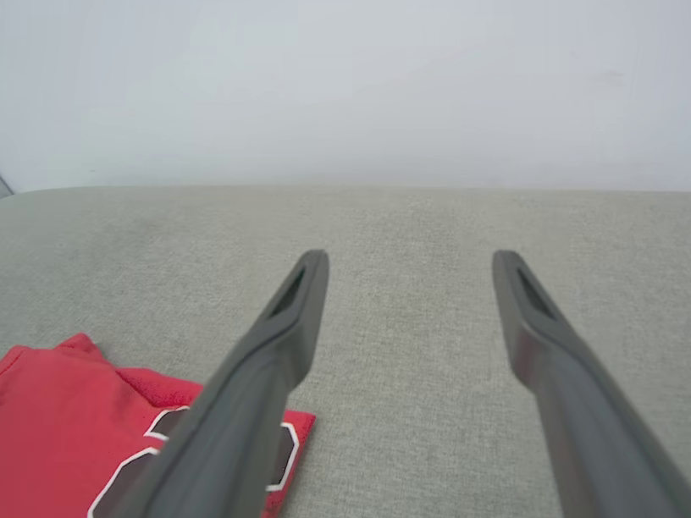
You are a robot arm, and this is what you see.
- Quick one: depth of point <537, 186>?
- Its depth is about 59.2cm.
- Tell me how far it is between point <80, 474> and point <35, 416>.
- About 6.1cm apart.
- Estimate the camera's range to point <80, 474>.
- 23.2cm, roughly.
